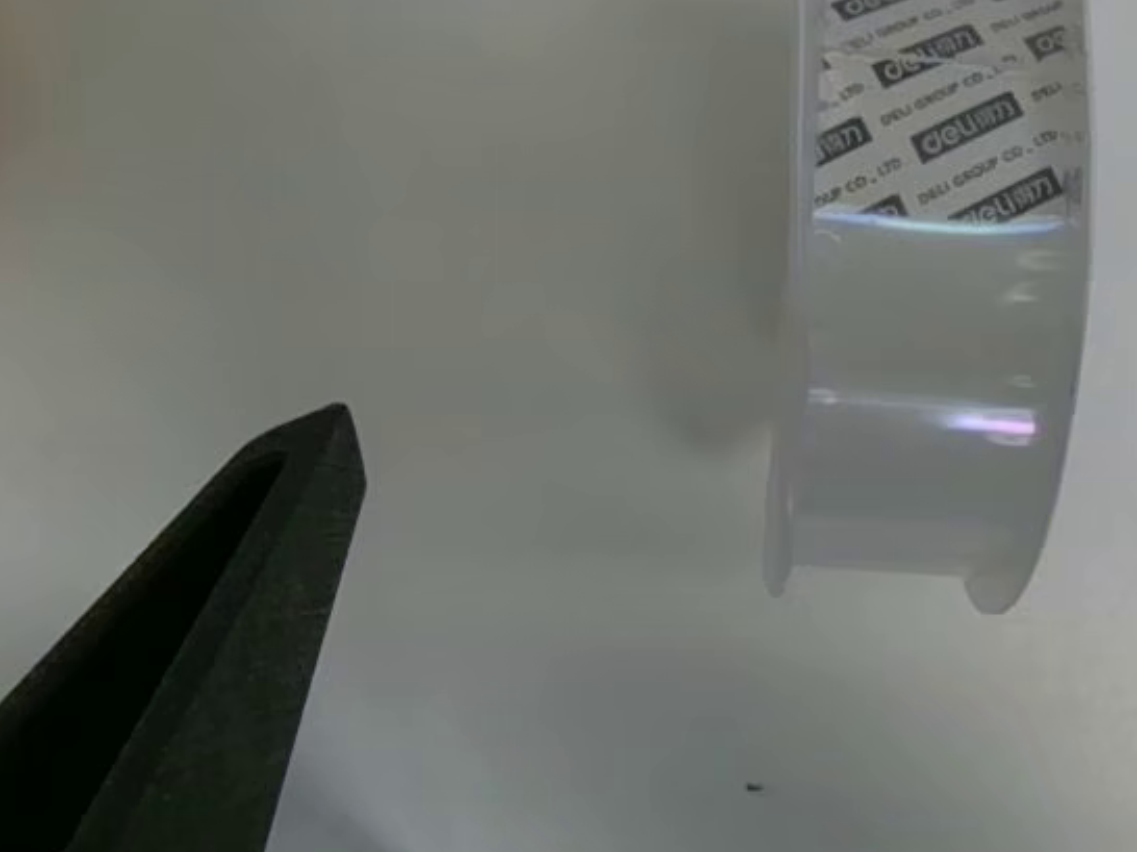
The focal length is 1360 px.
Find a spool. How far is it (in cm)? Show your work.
Position in the image: (936, 248)
Edge pixels: (787, 232), (1090, 249)
Size in the image = sqrt((1090 - 787)^2 + (249 - 232)^2) = 303 px
Physical size: about 3.5 cm
Distance = focal length * physical size / size in the image = 1360 * 3.5 / 303 = 15.7 cm
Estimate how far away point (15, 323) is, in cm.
25.9
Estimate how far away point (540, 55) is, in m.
0.255
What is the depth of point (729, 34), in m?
0.254
